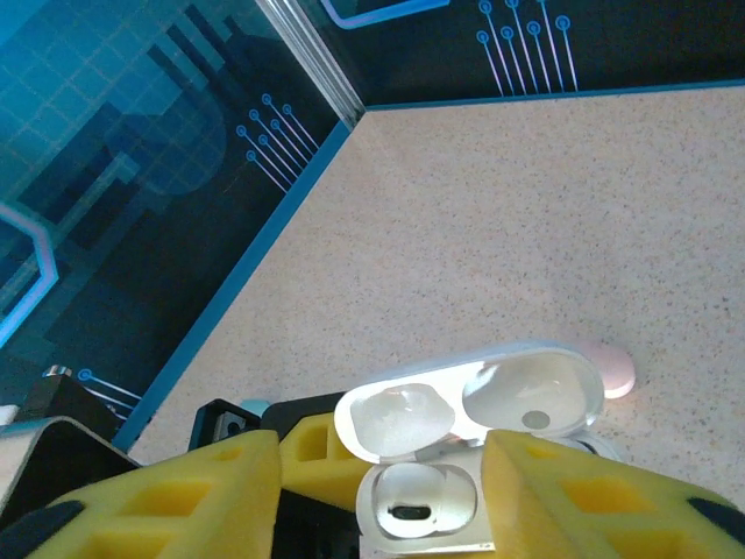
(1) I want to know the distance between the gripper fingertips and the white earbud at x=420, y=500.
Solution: 1.9 cm
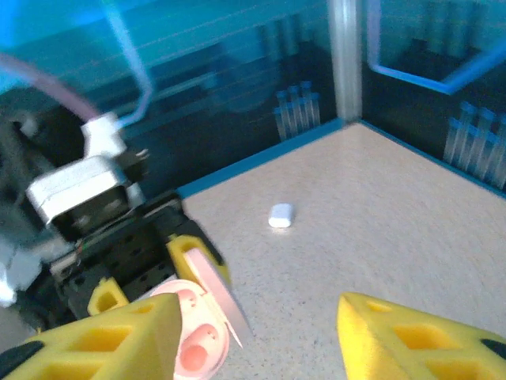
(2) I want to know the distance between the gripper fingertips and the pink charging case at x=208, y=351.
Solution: 9.5 cm
